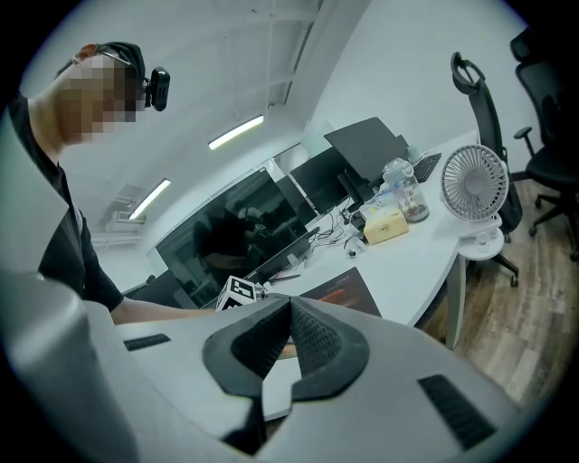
depth reading for the point at [204, 234] ... 519 millimetres.
depth reading for the point at [410, 179] ... 274 millimetres.
depth reading for the point at [267, 270] ... 656 millimetres.
